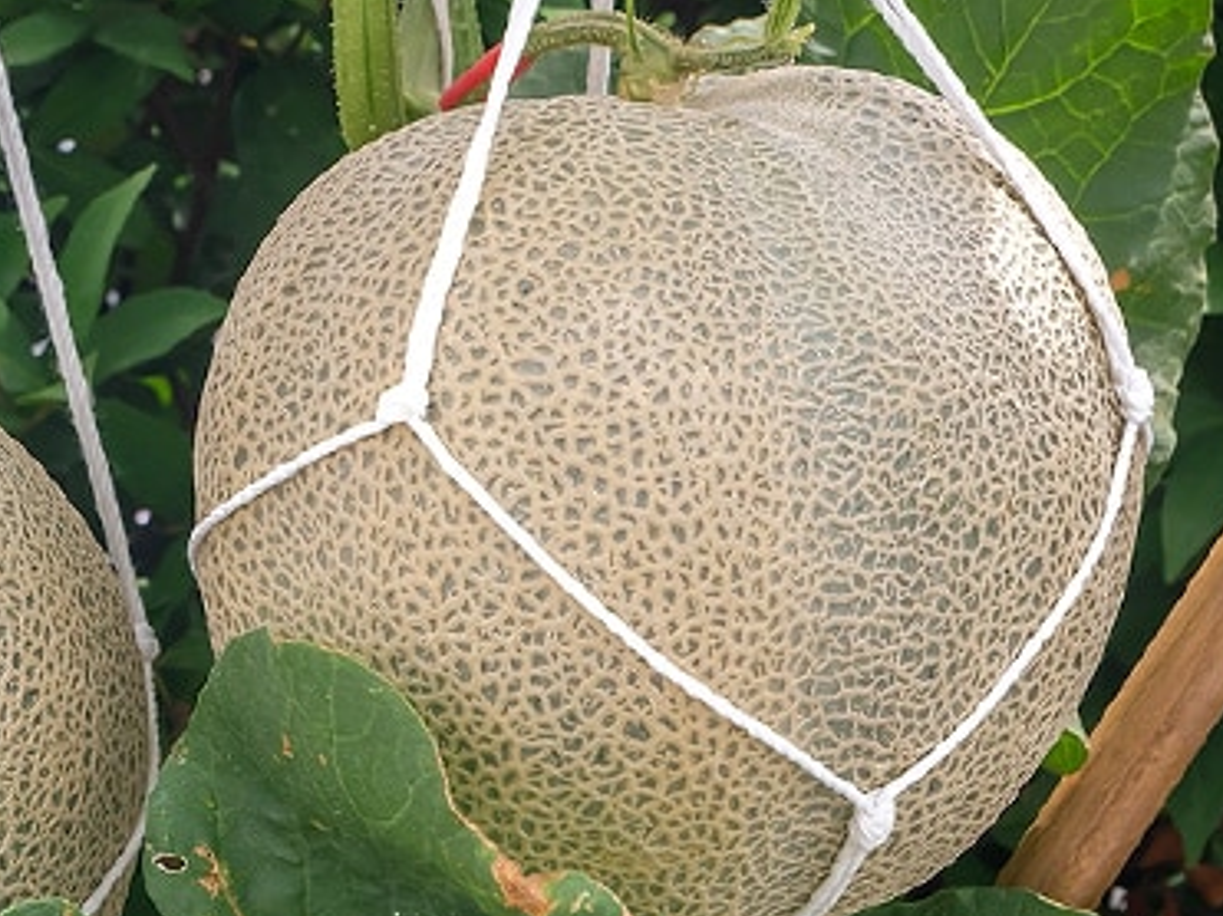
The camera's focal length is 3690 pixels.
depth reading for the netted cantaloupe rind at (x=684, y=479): 23.7 in
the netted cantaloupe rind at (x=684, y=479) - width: 6.1 in
